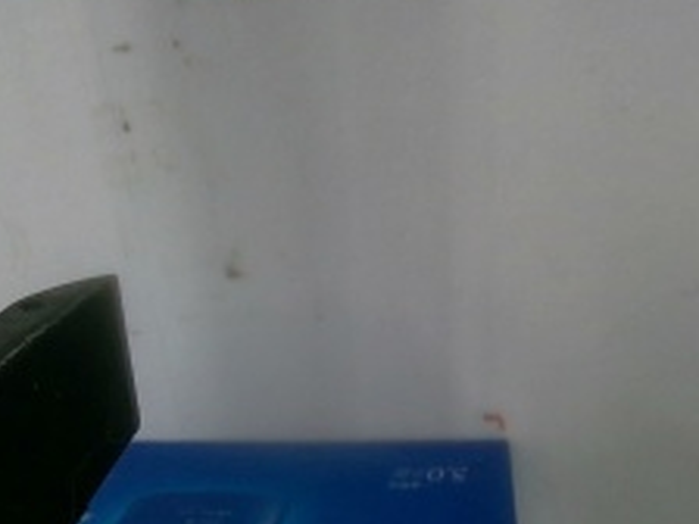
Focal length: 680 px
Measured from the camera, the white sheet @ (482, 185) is 27.6 centimetres away.
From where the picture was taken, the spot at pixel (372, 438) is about 31.8 centimetres away.
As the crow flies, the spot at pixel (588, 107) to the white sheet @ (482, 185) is 5.1 centimetres.
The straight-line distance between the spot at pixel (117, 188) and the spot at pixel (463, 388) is 17.7 centimetres.
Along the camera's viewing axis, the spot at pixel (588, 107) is 26.1 centimetres out.
